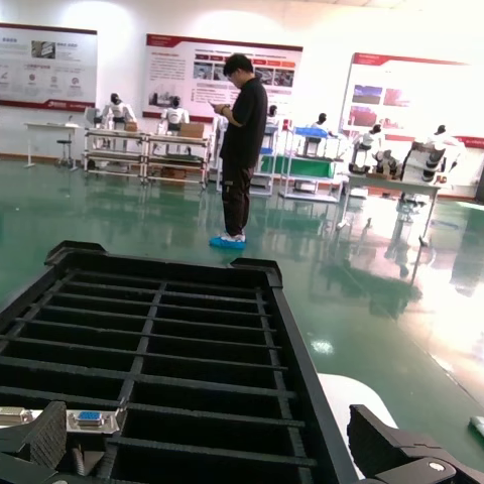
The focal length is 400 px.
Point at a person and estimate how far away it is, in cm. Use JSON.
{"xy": [241, 142], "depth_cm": 297.7}
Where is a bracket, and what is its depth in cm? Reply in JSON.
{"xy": [96, 420], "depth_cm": 30.4}
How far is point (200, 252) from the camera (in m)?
3.458
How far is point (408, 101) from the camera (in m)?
6.065
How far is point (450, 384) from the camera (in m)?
1.911
